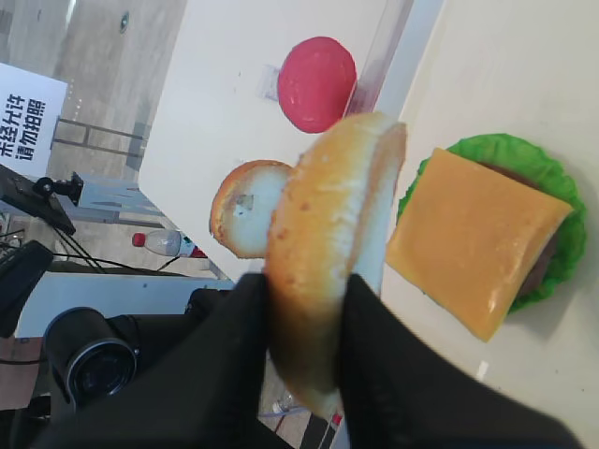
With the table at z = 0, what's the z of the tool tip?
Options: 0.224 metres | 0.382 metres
0.224 metres
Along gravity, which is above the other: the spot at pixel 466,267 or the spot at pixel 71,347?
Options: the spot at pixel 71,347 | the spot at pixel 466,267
the spot at pixel 71,347
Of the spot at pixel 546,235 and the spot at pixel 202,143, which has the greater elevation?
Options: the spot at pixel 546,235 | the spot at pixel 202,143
the spot at pixel 546,235
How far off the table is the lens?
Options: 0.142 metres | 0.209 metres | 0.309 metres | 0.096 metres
0.309 metres
